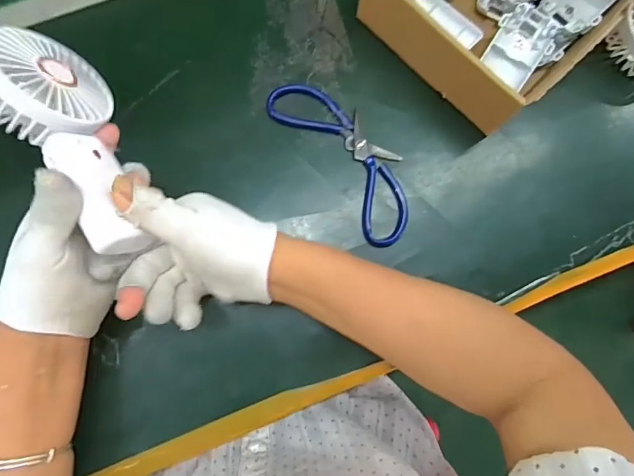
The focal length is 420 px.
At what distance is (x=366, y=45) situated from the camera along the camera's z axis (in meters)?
0.393

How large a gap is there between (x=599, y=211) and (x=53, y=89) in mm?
463

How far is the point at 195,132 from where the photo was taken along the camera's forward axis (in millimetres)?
384

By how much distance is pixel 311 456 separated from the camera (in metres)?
0.349

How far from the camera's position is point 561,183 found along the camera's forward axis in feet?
1.292

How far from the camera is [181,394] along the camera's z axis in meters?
0.363

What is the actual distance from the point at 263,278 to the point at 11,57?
227 millimetres

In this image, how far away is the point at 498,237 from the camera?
14.78 inches

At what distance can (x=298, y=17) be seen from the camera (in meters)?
0.393

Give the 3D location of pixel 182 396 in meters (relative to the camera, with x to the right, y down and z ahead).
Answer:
(-0.112, 0.132, 0.363)

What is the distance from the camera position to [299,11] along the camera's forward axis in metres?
0.393

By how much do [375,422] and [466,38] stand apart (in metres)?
0.370

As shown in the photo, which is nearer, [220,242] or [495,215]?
[220,242]

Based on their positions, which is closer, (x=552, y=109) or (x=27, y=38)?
(x=27, y=38)

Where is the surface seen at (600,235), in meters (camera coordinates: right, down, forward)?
(0.256, -0.003, 0.374)

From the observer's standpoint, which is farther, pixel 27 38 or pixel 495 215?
pixel 495 215

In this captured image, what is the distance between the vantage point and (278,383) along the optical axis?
365 millimetres

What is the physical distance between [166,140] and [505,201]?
0.314 metres

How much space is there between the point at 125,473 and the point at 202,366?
0.099 m

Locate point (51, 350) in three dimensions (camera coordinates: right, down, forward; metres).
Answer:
(-0.187, 0.079, 0.310)

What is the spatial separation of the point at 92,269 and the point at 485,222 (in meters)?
0.322
